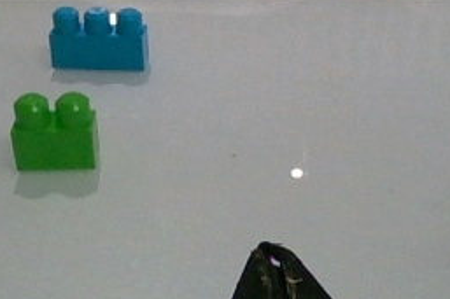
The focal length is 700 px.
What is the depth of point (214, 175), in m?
0.553
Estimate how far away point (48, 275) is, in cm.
45.9
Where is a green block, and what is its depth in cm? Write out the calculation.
Location: (56, 139)
Edges: (11, 132), (97, 132)
Size in pixels = 97 - 11 = 86 px
Real size ~ 6.6 cm
Distance = focal length * real size / size in pixels = 700 * 6.6 / 86 = 53.7 cm
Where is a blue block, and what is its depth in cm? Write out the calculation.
Location: (95, 46)
Edges: (49, 38), (146, 40)
Size in pixels = sqrt((146 - 49)**2 + (40 - 38)**2) = 97 px
Real size ~ 9.7 cm
Distance = focal length * real size / size in pixels = 700 * 9.7 / 97 = 70.0 cm
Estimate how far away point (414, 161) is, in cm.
56.4
